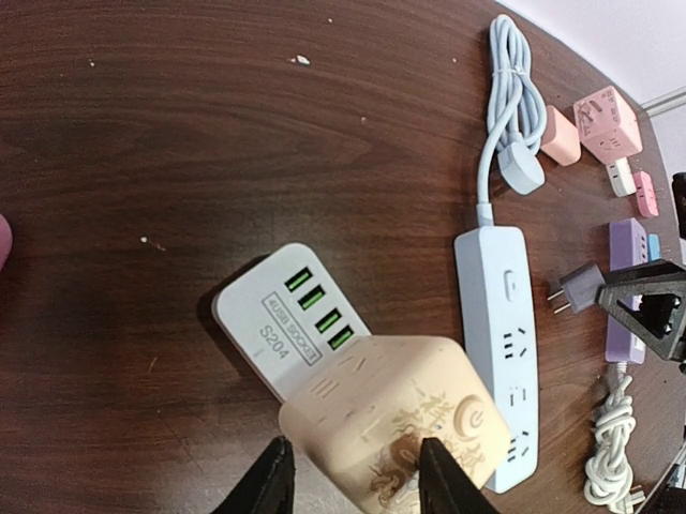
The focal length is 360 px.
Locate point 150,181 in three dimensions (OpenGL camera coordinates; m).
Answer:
(-0.099, 0.042, -0.154)

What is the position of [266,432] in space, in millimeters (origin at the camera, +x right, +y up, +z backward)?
(-43, -82, -163)

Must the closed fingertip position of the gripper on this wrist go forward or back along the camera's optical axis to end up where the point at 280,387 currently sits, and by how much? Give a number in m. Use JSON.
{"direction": "forward", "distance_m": 0.047}

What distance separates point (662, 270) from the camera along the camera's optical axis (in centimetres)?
22.0

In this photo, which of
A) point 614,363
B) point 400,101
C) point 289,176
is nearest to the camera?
point 289,176

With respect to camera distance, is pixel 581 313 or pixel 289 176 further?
pixel 581 313

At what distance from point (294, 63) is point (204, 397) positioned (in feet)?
0.64

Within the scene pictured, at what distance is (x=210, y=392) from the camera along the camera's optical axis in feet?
0.51

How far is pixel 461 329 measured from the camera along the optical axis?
0.728ft

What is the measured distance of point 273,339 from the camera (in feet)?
0.46

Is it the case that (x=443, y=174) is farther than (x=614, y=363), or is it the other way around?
(x=614, y=363)

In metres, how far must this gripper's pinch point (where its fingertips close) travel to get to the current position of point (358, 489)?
0.01

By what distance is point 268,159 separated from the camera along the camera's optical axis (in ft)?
0.60

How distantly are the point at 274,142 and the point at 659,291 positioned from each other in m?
0.28

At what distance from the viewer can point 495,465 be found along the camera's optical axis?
106 millimetres

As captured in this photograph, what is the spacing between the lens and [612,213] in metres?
0.35

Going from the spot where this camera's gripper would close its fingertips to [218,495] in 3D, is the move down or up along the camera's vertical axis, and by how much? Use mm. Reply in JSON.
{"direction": "down", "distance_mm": 61}

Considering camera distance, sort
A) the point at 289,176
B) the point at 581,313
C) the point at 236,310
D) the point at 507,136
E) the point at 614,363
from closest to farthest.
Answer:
the point at 236,310, the point at 289,176, the point at 507,136, the point at 581,313, the point at 614,363

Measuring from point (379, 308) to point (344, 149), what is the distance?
0.308 ft

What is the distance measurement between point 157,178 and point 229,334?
0.09 meters

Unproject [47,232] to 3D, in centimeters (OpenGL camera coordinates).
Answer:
(-14.5, 1.6, -12.9)

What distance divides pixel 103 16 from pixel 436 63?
24.1 centimetres

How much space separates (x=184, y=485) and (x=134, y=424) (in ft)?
0.13

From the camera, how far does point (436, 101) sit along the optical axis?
0.24 m

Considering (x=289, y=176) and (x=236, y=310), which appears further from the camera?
(x=289, y=176)

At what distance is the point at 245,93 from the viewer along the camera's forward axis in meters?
0.18

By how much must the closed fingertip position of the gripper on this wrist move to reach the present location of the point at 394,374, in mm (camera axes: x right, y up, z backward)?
(11, 22, -7)
